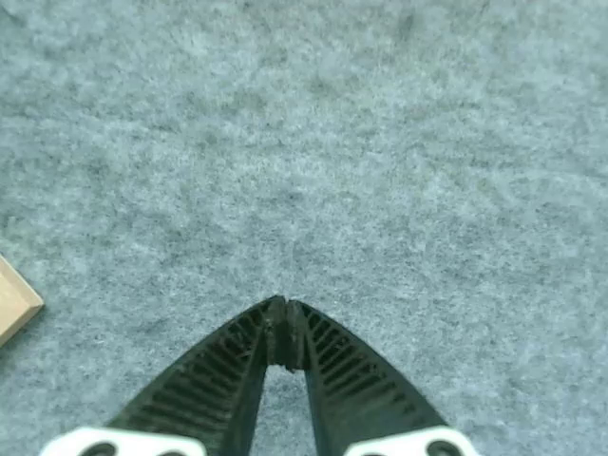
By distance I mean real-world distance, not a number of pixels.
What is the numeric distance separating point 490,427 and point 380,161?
0.101 m

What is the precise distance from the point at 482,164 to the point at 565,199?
0.033 m

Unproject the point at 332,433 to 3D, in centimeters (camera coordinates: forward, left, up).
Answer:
(7.6, -0.3, -3.6)

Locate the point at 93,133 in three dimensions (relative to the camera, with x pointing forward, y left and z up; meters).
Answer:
(0.155, 0.080, 0.034)

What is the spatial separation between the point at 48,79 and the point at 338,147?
0.108 m

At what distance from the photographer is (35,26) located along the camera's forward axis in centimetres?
15.6

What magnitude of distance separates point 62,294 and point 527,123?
17.8 centimetres

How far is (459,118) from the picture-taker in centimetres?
15.8

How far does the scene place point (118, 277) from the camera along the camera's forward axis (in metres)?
0.152

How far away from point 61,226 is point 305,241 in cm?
8.7

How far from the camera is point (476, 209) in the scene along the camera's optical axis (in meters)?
0.156

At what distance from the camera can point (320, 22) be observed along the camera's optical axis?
0.159 meters

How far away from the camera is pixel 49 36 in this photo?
156 millimetres

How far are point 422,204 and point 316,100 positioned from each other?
5.4 centimetres

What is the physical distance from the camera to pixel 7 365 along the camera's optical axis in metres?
0.149

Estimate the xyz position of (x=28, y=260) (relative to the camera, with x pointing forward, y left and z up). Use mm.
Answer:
(151, 101, -11)

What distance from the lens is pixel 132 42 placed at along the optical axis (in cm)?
15.7

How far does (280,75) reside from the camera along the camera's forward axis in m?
0.157
